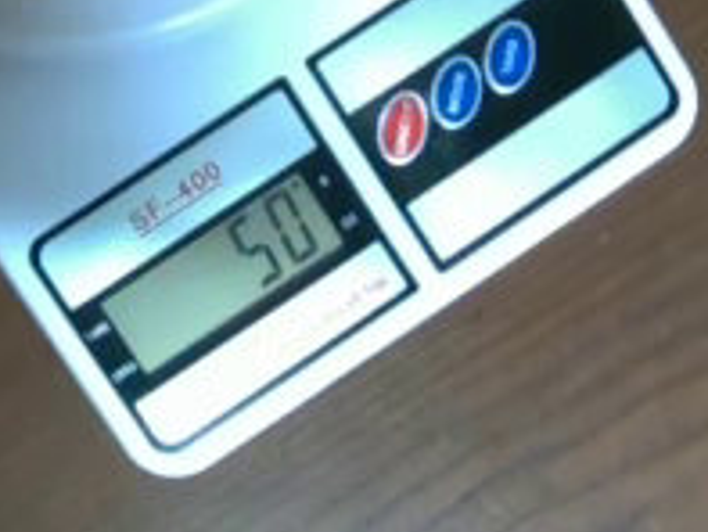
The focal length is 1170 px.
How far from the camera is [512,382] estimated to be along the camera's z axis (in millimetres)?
281

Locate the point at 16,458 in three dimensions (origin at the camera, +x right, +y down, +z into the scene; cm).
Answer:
(-7.7, 4.4, 25.8)

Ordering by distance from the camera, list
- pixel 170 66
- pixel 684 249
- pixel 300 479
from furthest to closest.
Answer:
pixel 684 249 > pixel 300 479 > pixel 170 66

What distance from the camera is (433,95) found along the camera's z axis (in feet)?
0.86

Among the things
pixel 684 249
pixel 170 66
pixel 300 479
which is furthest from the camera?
pixel 684 249

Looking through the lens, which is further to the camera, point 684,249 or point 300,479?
point 684,249

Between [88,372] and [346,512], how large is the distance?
0.227 ft

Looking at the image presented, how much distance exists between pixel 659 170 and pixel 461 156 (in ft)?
0.18

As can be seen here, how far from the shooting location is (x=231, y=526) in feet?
0.88

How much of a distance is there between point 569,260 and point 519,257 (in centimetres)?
1.2

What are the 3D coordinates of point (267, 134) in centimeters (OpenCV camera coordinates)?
(-1.9, -2.8, 25.3)

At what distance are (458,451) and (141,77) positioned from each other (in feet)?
0.37

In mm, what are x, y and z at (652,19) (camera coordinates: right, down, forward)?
(64, -55, 274)

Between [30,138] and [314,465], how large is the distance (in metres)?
0.10

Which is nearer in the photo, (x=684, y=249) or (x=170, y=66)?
(x=170, y=66)

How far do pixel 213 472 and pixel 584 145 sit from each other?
0.11 meters

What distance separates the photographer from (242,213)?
0.25 meters

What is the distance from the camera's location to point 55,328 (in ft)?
0.80

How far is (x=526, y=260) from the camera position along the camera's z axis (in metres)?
0.28

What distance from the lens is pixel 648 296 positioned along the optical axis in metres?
0.29

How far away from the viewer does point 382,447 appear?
274mm

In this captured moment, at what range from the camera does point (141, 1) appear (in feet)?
0.78

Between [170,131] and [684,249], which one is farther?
[684,249]
